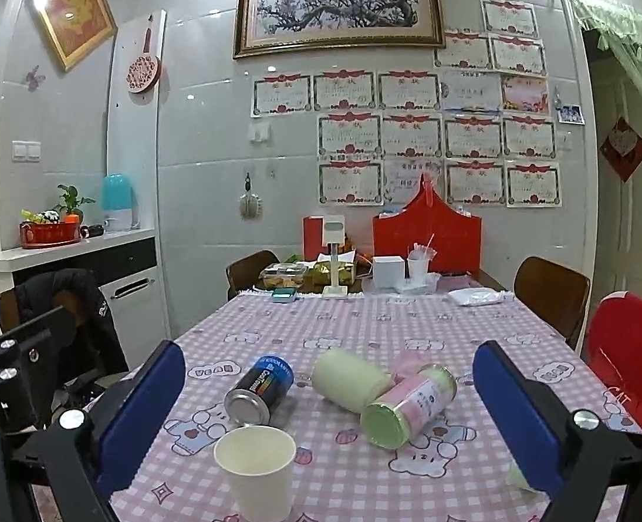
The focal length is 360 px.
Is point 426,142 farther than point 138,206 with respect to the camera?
No

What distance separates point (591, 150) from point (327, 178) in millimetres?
1293

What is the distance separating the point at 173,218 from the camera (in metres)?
1.723

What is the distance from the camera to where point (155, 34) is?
1.542 meters

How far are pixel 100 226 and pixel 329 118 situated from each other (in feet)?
3.870

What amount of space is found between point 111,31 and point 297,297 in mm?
1879

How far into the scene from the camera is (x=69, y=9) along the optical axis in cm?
116.4

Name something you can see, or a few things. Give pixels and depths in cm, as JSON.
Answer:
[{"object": "pale green cup", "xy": [350, 379], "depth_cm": 47.7}, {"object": "blue drink can", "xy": [259, 390], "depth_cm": 45.1}]

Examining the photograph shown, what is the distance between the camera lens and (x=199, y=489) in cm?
33.0

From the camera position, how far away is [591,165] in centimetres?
132.5

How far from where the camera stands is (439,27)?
1.323 m

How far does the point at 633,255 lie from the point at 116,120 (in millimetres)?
3279

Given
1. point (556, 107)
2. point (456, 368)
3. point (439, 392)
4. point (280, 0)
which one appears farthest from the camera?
point (280, 0)

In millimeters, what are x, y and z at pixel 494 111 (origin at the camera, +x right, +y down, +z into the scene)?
(770, -651, 1374)

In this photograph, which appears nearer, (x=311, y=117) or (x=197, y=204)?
(x=311, y=117)

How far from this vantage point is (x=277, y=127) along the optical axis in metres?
1.557

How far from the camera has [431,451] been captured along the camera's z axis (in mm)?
392

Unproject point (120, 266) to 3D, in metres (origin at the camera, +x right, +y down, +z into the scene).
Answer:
(-0.911, 0.033, 1.469)
